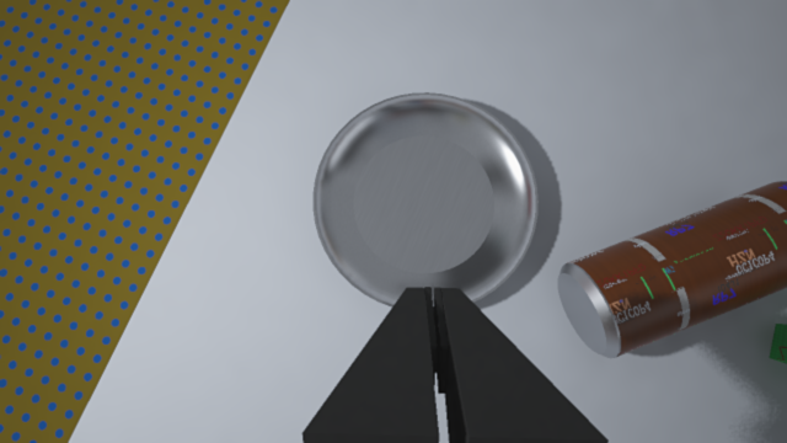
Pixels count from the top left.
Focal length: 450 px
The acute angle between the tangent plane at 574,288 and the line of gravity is 1 deg.
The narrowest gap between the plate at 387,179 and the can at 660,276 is 0.8 inches.
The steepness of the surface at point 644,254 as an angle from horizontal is 43 deg.
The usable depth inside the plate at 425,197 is 0.5 inches.
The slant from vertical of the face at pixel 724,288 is 66 deg.
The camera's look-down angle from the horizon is 80 deg.
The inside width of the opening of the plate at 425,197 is 5.1 inches.
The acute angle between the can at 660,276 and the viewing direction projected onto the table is 73 deg.
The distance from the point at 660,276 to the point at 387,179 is 6.1 inches.
